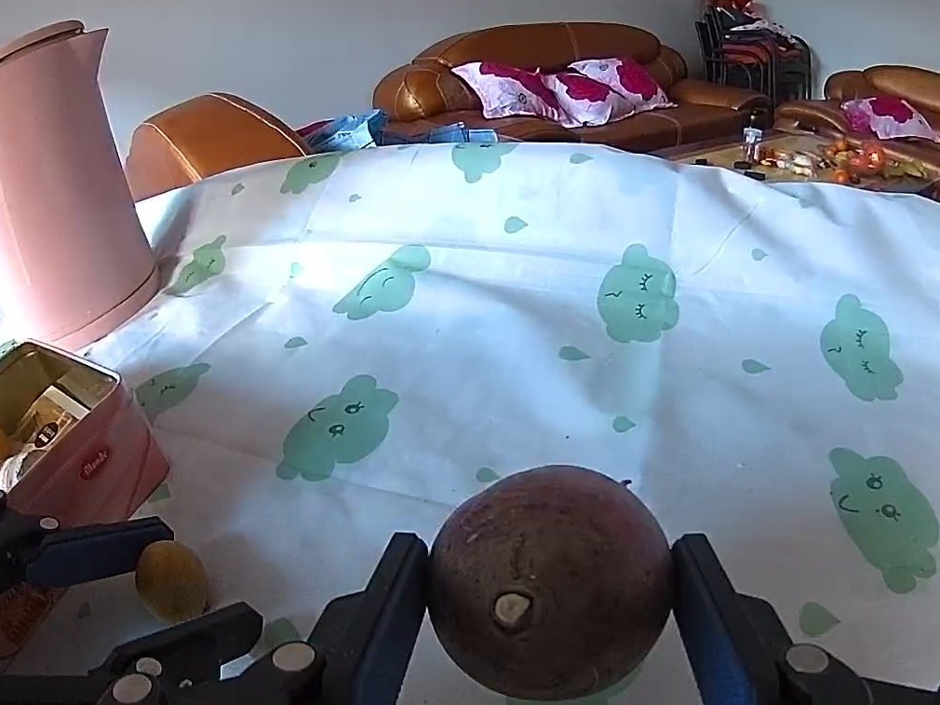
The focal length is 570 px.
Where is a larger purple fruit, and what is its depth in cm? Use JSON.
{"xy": [551, 574], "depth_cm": 9.6}
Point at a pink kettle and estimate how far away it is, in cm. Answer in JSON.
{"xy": [71, 267], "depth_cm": 28.3}
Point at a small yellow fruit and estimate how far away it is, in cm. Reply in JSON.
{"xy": [168, 570], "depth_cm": 14.6}
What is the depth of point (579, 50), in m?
2.68
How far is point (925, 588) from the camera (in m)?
0.15
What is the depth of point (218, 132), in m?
1.09
